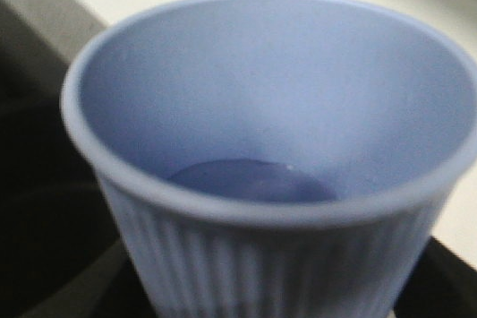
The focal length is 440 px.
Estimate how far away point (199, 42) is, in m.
0.128
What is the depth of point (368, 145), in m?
0.131
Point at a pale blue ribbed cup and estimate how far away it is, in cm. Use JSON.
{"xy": [344, 90], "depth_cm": 13.5}
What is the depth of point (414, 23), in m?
0.112
